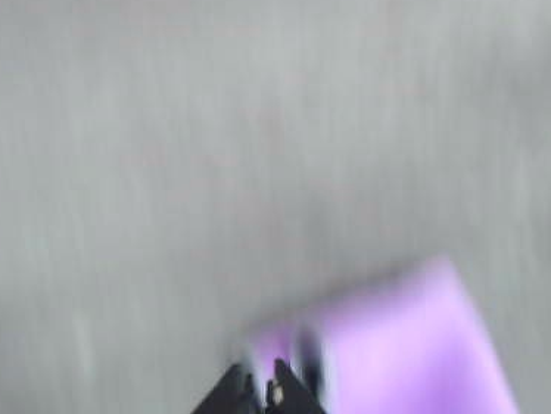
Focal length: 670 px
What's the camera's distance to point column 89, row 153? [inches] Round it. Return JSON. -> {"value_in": 15}
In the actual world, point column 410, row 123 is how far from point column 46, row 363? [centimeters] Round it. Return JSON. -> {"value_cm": 28}
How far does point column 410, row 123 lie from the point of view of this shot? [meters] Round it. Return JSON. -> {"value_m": 0.47}
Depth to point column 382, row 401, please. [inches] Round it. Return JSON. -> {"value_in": 14}
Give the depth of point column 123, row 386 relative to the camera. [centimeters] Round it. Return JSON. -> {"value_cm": 33}
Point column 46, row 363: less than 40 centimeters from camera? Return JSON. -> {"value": true}
